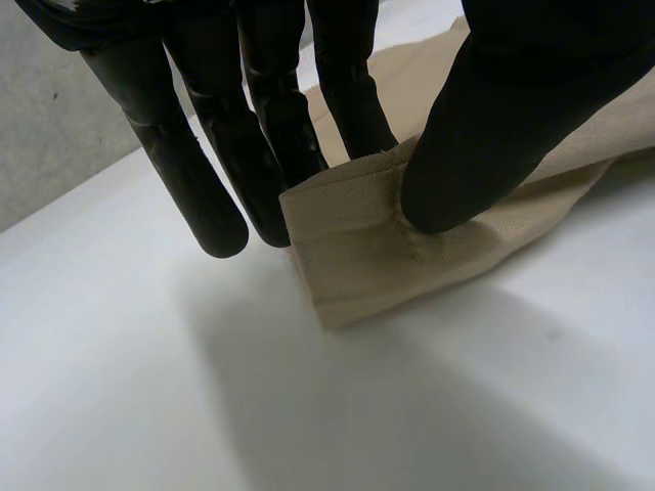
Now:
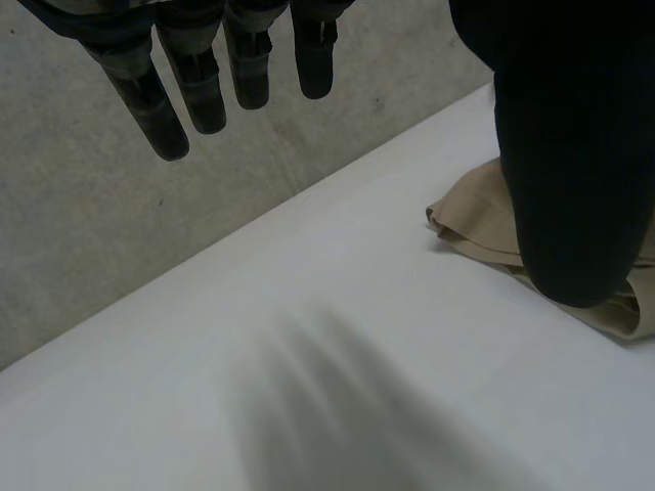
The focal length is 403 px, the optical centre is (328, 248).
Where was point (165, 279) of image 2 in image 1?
[74, 194]
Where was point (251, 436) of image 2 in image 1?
[191, 340]
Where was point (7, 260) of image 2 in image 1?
out of view
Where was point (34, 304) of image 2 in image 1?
out of view
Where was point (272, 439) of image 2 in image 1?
[223, 339]
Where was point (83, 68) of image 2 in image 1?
out of view
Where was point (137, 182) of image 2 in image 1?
[16, 66]
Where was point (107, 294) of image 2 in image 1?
out of view
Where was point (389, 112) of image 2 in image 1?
out of view
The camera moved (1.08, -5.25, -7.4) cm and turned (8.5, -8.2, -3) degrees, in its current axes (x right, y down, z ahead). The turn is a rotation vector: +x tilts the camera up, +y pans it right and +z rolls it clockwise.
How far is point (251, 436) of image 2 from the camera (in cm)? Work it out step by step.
Same point in image 1: (191, 340)
Lens distortion: small
With the camera's turn undone = (191, 340) rotated by (-8.5, 8.2, 3) degrees = (242, 395)
Shift in y = 395 - 436 = -41 px
Pixels from centre = 395 - 248 = 147 px
Depth = (focal length · move down - pixels from centre · move ahead) / shift = (403 · (-5.25) - 147 · (-7.4)) / (-41) = (-2115.75 - (-1087.8)) / (-41) = -1027.95 / (-41) = 25.1 cm
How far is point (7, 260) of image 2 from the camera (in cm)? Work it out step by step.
Same point in image 1: out of view, so can't triangulate
Depth ≈ 56.3 cm
